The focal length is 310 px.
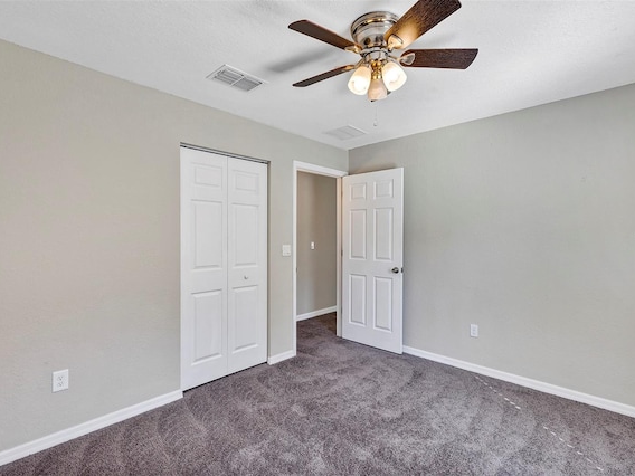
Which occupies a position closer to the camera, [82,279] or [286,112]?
[82,279]

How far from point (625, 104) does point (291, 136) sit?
110 inches

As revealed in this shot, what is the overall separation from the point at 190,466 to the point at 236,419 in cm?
47

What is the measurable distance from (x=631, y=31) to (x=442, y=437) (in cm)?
263

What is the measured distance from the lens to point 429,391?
105 inches

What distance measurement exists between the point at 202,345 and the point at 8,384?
1.23 m

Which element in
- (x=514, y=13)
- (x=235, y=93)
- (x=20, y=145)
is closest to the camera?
(x=514, y=13)

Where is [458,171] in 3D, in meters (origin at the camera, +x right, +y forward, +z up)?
(1.44, 3.19, 0.68)

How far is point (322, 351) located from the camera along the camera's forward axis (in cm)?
356

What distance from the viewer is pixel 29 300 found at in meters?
1.91

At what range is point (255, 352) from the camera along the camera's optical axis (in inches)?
124

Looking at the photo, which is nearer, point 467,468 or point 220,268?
point 467,468

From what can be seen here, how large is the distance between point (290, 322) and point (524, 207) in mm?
2524

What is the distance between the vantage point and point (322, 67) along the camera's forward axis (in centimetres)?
213

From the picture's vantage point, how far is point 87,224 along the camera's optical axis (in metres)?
2.12

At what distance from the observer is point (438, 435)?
208 centimetres

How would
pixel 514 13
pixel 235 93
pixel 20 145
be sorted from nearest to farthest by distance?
pixel 514 13 < pixel 20 145 < pixel 235 93

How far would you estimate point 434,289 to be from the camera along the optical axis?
11.0 ft

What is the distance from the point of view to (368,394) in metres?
2.61

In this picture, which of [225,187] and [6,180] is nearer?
[6,180]

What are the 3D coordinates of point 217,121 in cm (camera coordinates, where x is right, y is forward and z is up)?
(-89, 281, 104)

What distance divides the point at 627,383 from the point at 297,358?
273 cm

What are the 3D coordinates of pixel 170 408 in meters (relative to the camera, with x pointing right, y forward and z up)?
(-1.12, 2.40, -1.30)
